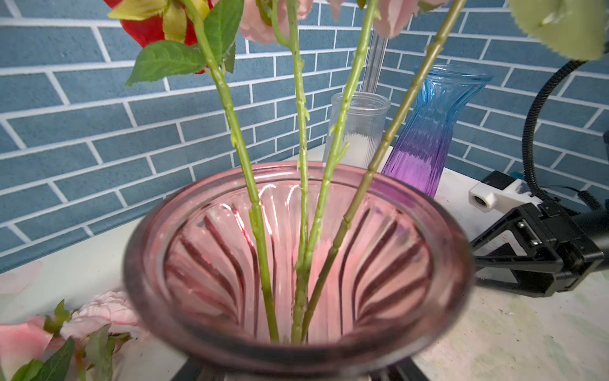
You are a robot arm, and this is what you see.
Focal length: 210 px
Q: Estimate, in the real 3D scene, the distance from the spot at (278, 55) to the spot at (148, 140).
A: ~296 millimetres
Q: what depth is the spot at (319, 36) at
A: ~484 millimetres
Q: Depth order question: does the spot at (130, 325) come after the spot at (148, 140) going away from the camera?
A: nope
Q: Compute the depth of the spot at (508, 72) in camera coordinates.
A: ~458 millimetres
